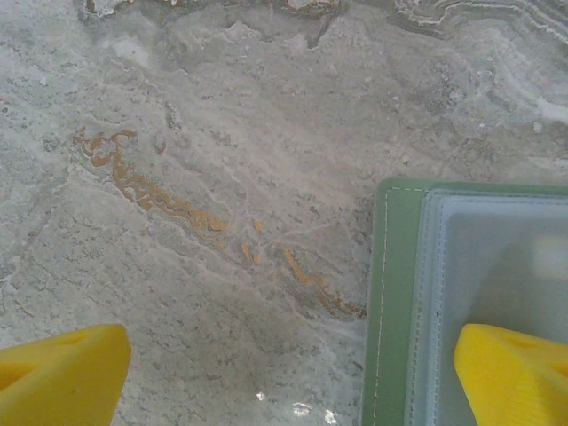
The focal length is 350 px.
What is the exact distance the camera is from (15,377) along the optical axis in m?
0.072

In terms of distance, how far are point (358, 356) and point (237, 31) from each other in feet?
0.379

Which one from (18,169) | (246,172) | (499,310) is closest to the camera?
(499,310)

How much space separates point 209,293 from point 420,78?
0.318 ft

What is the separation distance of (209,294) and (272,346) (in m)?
0.027

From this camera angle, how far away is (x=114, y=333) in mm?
87

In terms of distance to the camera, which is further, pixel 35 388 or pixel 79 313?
pixel 79 313

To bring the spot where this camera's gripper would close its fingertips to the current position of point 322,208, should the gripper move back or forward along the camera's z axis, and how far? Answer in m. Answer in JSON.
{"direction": "forward", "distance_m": 0.019}

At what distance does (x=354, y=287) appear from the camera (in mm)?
108

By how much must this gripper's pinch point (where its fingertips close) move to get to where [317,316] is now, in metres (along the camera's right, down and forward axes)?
(0.008, -0.003, 0.017)

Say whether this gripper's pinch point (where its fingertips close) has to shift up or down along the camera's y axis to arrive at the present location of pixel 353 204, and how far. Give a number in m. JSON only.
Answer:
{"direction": "up", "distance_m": 0.038}

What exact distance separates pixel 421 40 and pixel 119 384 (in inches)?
5.19

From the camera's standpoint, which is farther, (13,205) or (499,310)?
(13,205)

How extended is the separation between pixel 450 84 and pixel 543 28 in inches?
1.17

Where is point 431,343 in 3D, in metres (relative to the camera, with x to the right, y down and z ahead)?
(0.042, 0.038, 0.102)

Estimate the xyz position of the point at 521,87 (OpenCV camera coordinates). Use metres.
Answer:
(0.069, -0.037, 0.101)

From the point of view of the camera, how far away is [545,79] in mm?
100

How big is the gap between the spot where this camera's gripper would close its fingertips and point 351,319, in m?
0.023

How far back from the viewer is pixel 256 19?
0.120 m

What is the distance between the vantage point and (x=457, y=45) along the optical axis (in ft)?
0.347

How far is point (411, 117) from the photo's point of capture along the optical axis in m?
0.107

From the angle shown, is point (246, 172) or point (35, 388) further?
point (246, 172)

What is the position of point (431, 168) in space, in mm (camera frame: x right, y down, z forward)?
(44, -14, 105)

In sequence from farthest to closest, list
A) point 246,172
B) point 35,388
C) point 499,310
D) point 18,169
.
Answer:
point 18,169 > point 246,172 > point 499,310 > point 35,388

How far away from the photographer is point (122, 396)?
0.401ft

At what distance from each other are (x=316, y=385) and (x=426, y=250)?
5.4cm

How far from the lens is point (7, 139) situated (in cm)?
14.0
